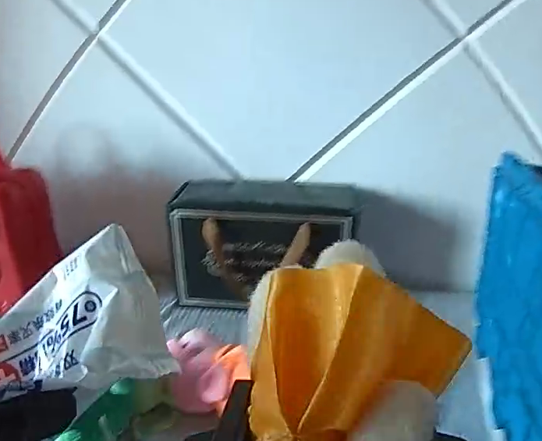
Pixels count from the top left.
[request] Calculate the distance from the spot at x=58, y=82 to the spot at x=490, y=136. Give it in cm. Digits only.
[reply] 75.5
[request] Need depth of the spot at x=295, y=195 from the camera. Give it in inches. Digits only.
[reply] 29.0
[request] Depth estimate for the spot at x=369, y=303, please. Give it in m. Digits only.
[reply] 0.091
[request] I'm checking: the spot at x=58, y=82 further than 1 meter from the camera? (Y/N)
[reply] N
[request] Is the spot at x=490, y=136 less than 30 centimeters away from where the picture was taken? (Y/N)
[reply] N
